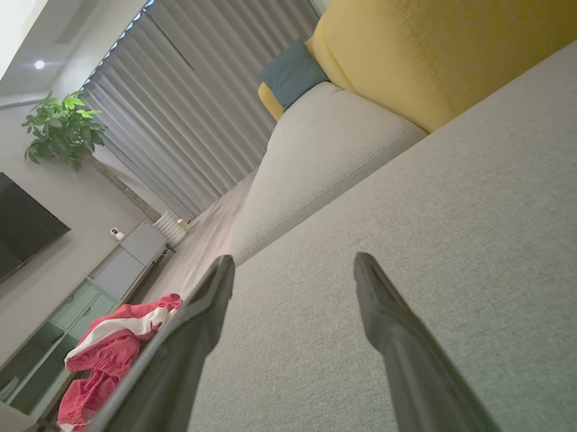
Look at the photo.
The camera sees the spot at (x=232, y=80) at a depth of 357.8 centimetres.
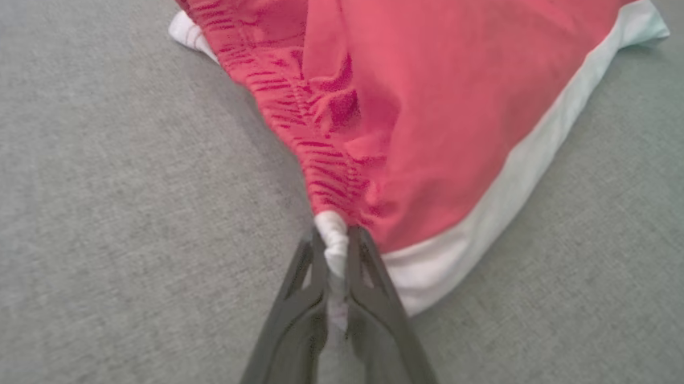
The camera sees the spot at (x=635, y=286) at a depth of 13.4 centimetres.
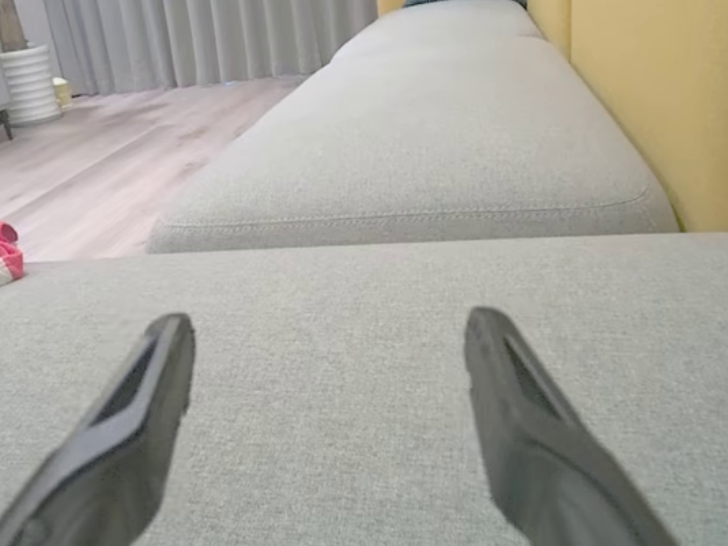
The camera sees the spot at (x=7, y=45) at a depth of 331.4 centimetres.
